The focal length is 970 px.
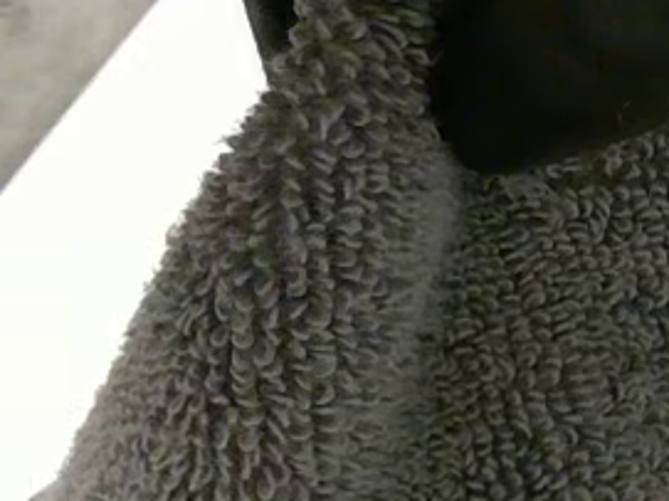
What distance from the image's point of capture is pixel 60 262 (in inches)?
21.45

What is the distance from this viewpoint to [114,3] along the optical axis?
732 mm

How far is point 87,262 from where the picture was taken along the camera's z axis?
53.2 centimetres

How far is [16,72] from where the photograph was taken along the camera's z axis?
674 millimetres

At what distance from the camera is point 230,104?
582mm
